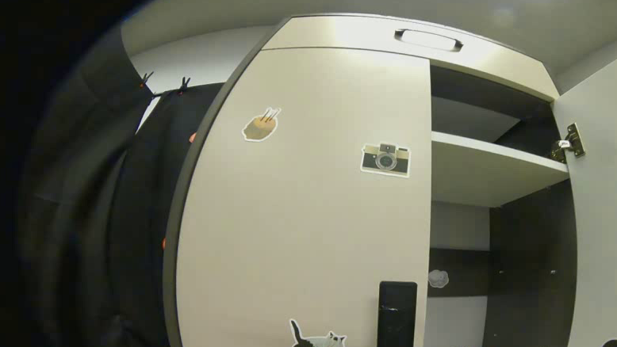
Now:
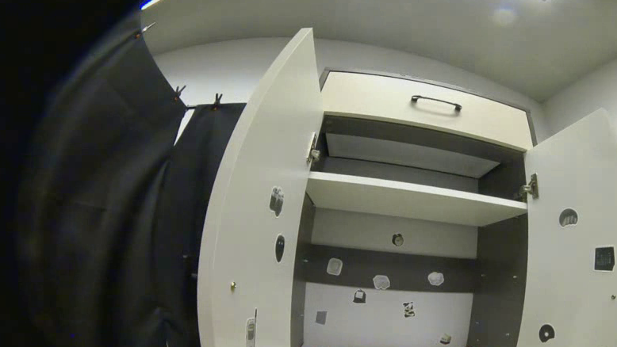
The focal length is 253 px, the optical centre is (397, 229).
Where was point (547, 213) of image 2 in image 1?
[603, 174]
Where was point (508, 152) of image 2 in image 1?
[530, 102]
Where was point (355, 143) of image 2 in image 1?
hidden
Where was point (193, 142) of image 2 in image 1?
[154, 129]
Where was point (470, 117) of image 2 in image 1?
[476, 54]
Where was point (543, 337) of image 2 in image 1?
out of view
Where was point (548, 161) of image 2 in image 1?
[589, 106]
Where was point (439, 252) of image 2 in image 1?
[440, 242]
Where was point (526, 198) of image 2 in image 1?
[564, 158]
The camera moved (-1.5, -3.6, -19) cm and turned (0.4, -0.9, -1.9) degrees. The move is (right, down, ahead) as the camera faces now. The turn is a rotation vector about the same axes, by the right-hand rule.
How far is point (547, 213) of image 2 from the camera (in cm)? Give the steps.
Match in image 1: (603, 174)
Lens distortion: too large to triangulate
Depth by eye ≈ 43.3 cm
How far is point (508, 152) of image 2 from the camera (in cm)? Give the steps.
Match in image 1: (530, 102)
Lens distortion: too large to triangulate
Depth by eye ≈ 53.6 cm
